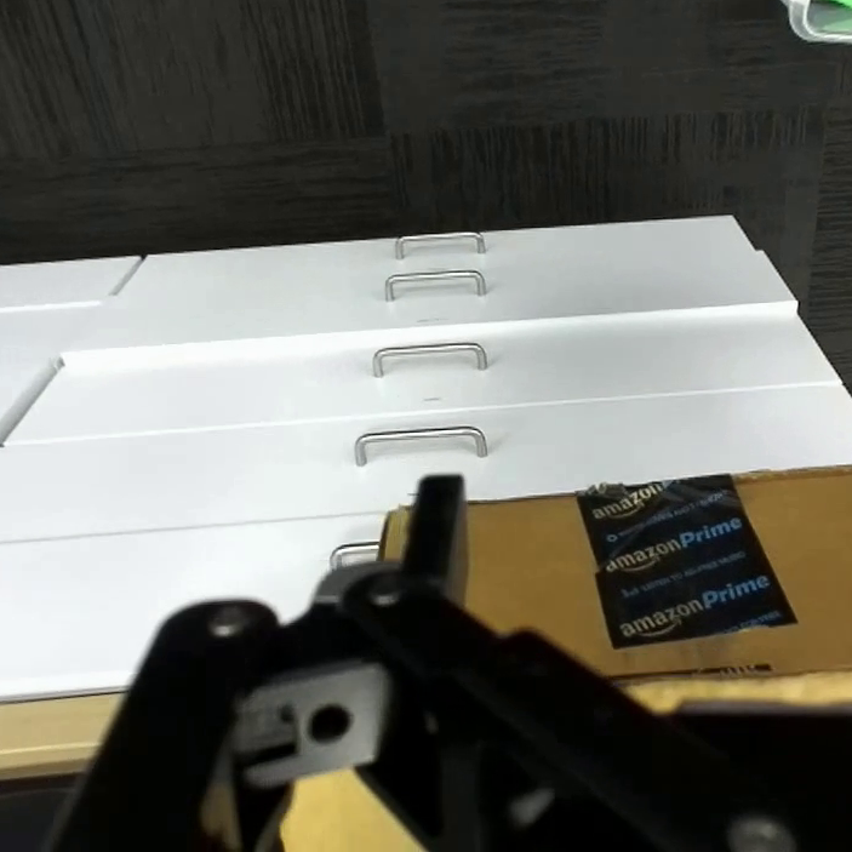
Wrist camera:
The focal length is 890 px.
### If you were moving the black tape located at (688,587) instead, would you move it right or left, as the camera sees it, to put it dead centre?
left

### If you cut the photo in half but wanted to keep the cardboard box located at (618,569), which half would you keep, left or right?
right

### If the left and right halves of the photo were swapped, would the black tape end up in the right half?
no

